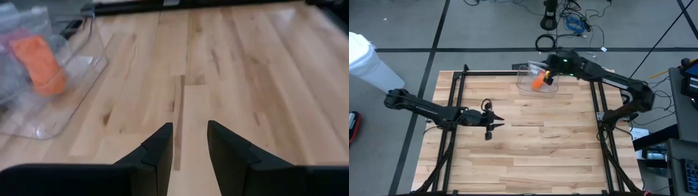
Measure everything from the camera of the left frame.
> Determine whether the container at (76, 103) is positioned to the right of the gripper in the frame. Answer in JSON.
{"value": false}
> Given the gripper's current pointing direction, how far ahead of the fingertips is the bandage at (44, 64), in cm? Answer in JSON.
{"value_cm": 24.8}
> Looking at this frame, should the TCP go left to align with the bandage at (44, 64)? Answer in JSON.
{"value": true}
